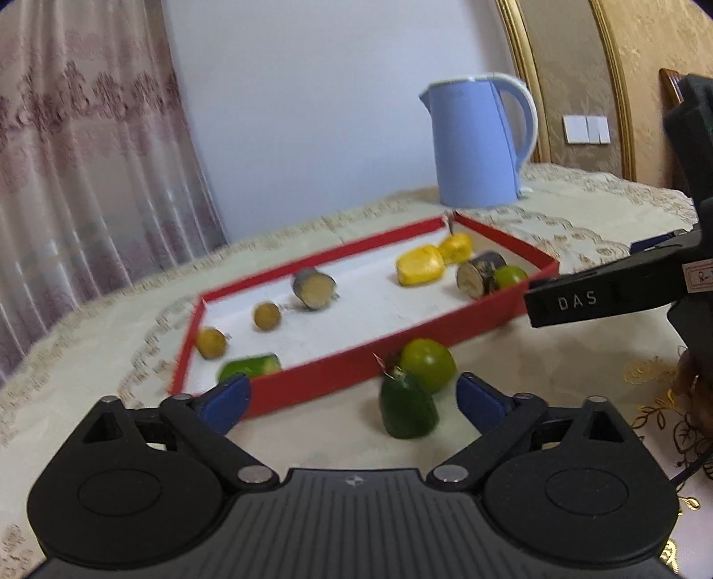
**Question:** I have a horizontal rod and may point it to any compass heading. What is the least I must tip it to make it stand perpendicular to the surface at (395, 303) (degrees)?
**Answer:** 88

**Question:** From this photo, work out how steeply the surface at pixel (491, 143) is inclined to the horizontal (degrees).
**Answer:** 85

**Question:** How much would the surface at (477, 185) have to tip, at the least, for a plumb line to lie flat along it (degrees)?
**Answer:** 8

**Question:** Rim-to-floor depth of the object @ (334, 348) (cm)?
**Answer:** 3

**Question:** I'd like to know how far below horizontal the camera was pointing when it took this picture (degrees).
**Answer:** 26

